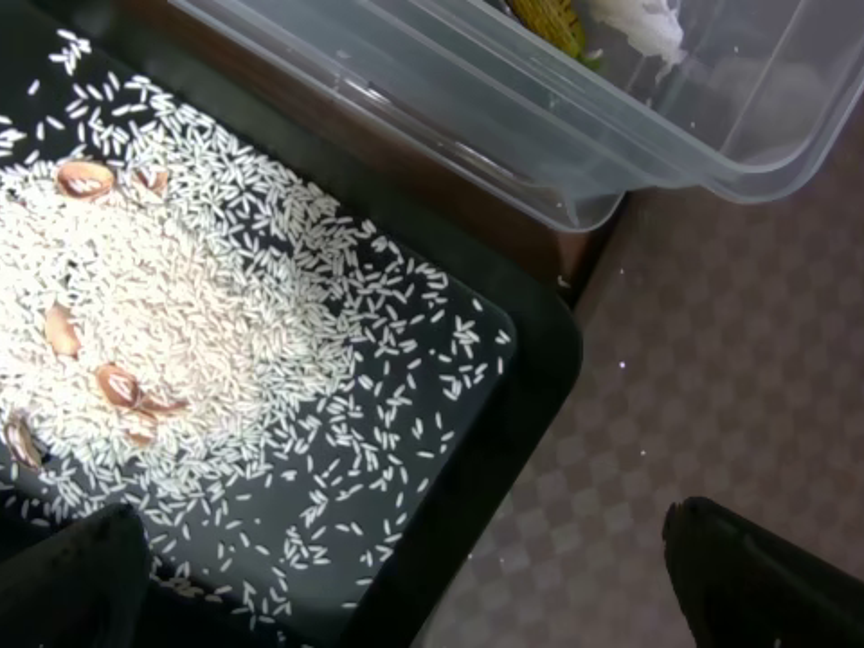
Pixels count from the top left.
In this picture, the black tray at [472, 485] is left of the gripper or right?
Right.
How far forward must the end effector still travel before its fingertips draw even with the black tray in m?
0.112 metres.
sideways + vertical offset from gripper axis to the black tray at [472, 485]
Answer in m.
Right: 0.029 metres; down: 0.088 metres.
